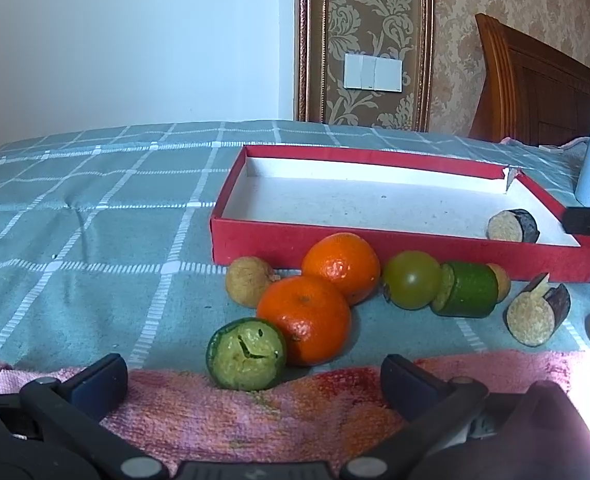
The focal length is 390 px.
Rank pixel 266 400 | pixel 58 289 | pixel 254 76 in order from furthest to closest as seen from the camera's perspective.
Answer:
pixel 254 76, pixel 58 289, pixel 266 400

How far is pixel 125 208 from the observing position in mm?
330

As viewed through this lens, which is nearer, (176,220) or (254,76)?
(176,220)

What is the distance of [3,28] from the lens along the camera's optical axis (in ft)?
1.993

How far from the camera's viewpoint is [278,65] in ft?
2.941

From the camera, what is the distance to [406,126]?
101.6 centimetres

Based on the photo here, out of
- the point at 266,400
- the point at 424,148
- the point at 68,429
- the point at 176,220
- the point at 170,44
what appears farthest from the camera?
the point at 170,44

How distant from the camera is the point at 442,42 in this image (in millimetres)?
996

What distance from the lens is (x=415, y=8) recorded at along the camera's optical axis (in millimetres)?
869

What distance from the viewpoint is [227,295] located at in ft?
0.734

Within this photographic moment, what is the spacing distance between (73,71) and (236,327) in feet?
2.886

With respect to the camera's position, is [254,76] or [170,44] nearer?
[170,44]

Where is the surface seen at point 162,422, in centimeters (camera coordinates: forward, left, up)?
(11.8, 4.5, -6.4)

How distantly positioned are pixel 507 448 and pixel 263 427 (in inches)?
3.34

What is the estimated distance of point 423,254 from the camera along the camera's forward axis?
0.217 metres

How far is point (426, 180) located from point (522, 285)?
0.185 m

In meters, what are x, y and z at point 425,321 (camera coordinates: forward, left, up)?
(0.213, -0.077, -0.046)

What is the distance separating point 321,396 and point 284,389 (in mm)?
15

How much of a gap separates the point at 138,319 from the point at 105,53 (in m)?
0.807

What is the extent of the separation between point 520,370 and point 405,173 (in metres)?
0.285

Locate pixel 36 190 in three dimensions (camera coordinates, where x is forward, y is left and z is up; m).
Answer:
(0.367, 0.293, 0.062)

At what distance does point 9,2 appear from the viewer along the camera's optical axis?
58.5 cm

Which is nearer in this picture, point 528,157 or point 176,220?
point 176,220
